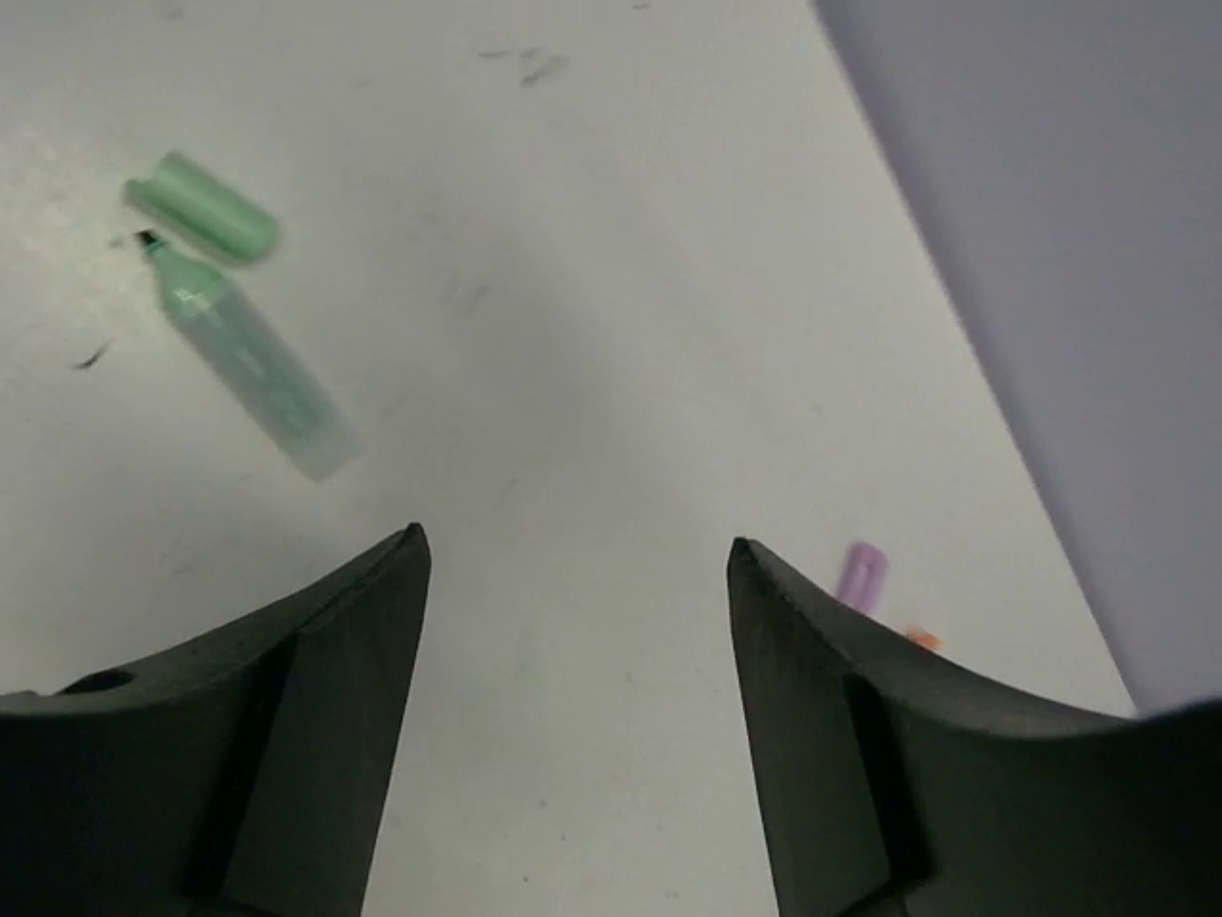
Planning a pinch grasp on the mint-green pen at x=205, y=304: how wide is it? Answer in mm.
Approx. 25 mm
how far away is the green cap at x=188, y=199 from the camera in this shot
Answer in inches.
Approx. 9.6 in
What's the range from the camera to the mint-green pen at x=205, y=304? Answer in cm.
Approx. 26.1 cm
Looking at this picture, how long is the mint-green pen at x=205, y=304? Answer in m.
Approx. 0.105 m
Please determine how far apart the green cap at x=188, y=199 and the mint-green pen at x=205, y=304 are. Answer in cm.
Approx. 3.6 cm
